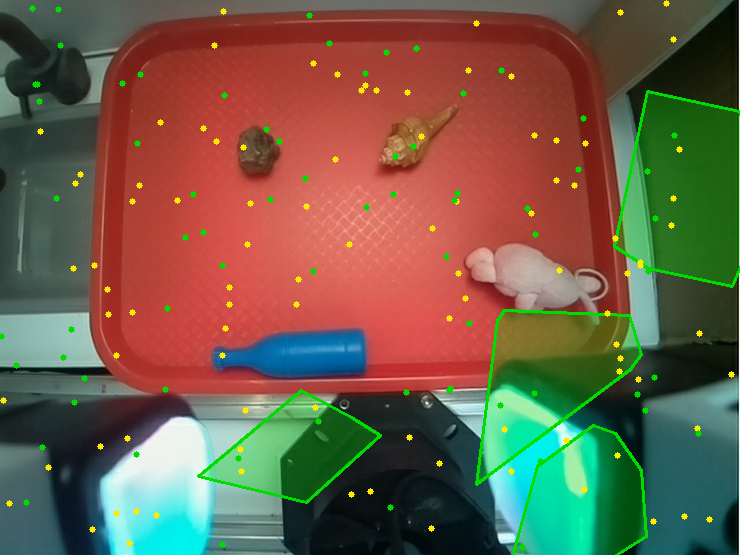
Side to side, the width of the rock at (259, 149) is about 3.1 centimeters.
